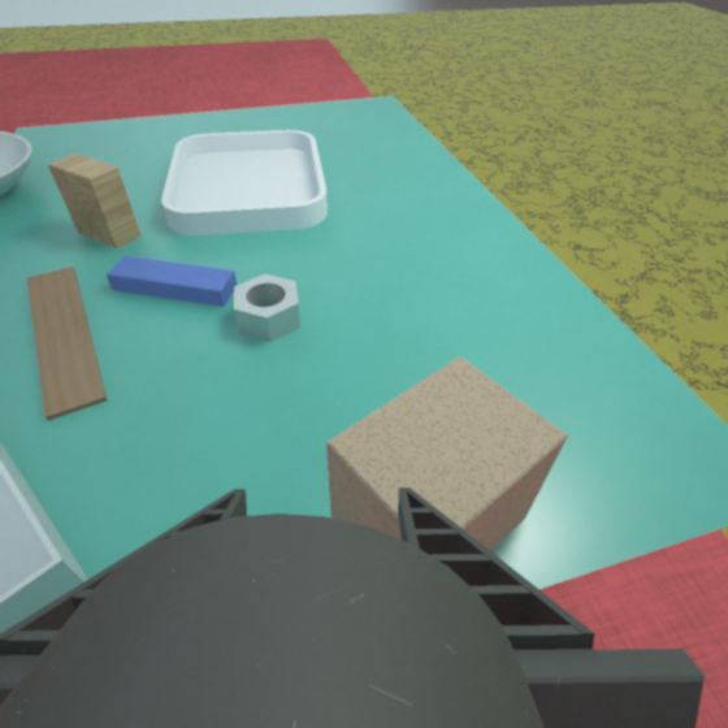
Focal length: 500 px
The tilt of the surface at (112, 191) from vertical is 0°.
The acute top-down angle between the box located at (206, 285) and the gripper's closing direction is 12°.
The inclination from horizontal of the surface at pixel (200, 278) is 0°.
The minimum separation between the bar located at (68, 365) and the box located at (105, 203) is 3 cm.
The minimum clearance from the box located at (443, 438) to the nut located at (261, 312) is 12 cm.
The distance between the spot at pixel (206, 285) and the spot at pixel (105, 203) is 11 cm.
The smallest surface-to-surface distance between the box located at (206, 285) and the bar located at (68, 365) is 2 cm.
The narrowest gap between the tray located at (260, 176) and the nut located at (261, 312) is 9 cm.
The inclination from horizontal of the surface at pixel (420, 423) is 0°.
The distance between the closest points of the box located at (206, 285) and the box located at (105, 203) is 3 cm.
